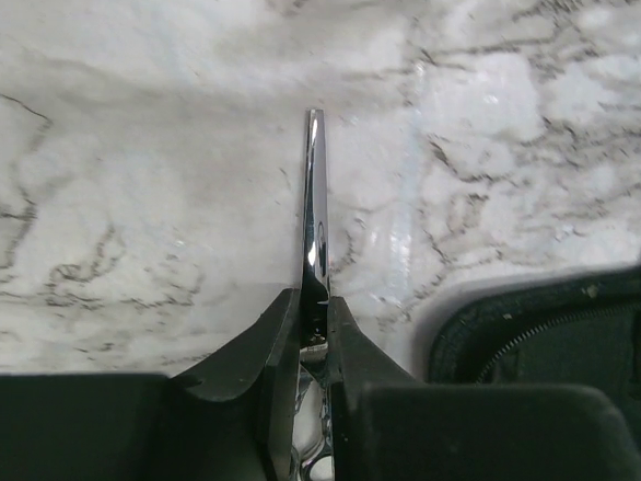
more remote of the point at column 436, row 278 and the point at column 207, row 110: The point at column 436, row 278.
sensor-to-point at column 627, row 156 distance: 5.9 inches.
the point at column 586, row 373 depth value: 6.5 inches.
